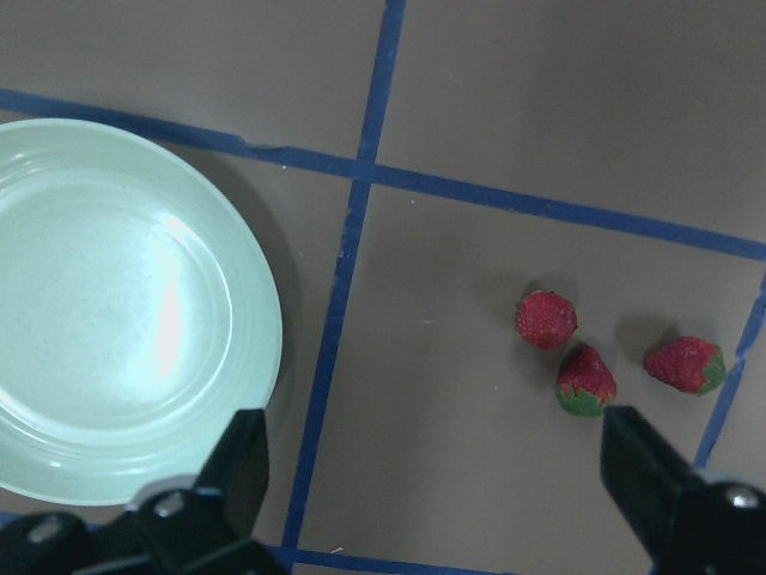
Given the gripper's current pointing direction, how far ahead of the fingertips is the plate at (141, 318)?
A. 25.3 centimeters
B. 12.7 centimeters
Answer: B
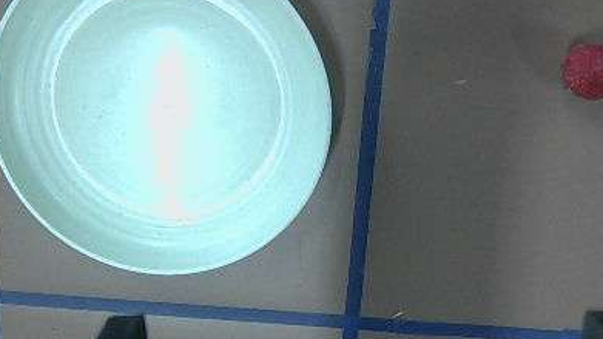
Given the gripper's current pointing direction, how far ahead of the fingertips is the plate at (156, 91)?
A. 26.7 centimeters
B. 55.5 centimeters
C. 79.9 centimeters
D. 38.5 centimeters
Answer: A
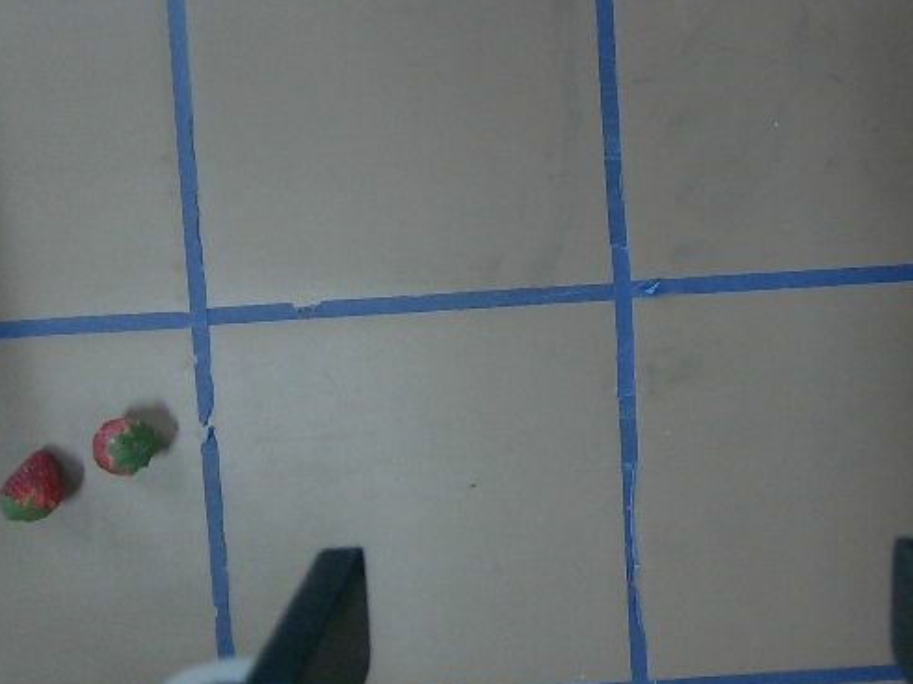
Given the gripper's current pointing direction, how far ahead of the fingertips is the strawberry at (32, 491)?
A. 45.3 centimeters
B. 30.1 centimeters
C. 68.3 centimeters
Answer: B
